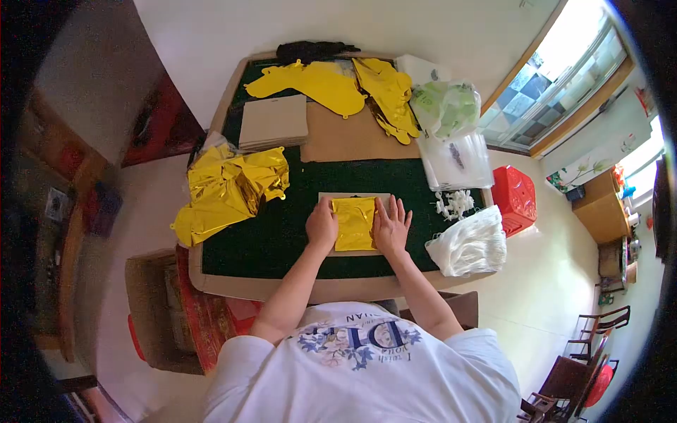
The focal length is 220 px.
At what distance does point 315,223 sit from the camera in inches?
18.48

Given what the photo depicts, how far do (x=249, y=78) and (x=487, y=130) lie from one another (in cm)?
196.6

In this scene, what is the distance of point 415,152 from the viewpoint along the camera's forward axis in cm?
63.7

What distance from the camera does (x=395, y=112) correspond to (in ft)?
2.194

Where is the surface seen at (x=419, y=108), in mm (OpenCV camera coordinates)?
(275, -353, 663)

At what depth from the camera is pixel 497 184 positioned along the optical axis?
969 mm

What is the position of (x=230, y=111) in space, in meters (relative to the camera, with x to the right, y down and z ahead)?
(-0.385, -0.341, 0.631)

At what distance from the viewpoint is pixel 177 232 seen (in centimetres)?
45.9

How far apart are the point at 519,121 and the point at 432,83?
1608 millimetres

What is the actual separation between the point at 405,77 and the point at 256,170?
66.6cm

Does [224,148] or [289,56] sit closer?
[224,148]

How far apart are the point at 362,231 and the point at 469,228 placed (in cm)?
30.3

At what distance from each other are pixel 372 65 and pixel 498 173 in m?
0.886

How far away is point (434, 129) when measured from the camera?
593mm

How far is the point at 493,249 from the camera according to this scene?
530 mm

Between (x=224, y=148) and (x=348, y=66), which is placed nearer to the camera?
(x=224, y=148)

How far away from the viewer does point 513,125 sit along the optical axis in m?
1.489

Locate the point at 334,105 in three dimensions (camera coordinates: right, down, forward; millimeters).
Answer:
(-19, -337, 649)

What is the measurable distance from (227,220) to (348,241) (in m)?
0.317

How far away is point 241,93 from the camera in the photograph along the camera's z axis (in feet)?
2.174
